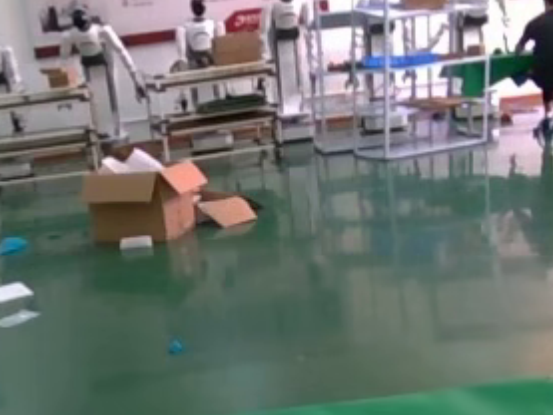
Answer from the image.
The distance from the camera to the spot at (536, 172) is 210.2 inches.
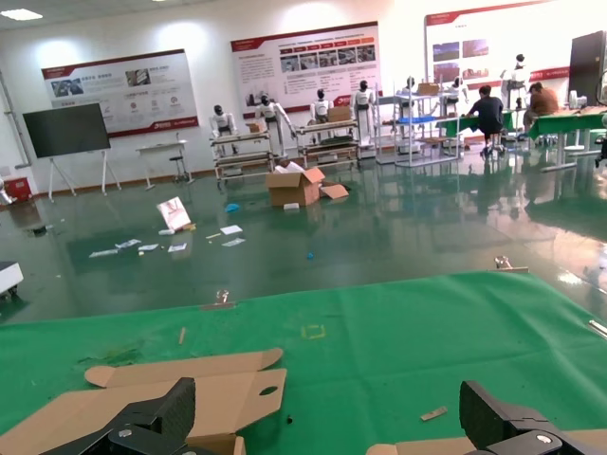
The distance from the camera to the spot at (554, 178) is 169.2 inches.
